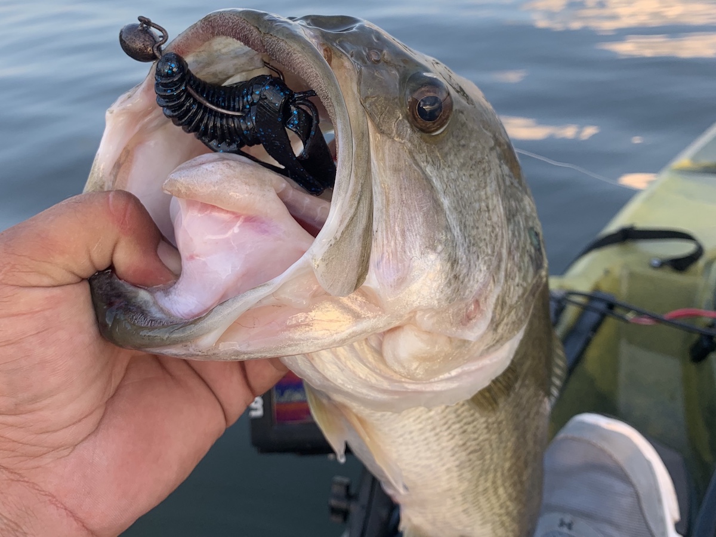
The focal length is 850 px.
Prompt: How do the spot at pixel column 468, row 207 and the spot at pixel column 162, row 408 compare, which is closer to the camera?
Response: spot at pixel column 468, row 207

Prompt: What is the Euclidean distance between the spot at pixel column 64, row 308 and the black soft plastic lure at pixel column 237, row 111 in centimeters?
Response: 8.2

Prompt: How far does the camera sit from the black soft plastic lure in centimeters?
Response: 23.9

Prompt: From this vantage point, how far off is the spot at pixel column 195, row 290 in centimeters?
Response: 23.8

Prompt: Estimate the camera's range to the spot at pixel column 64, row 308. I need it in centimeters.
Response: 25.8

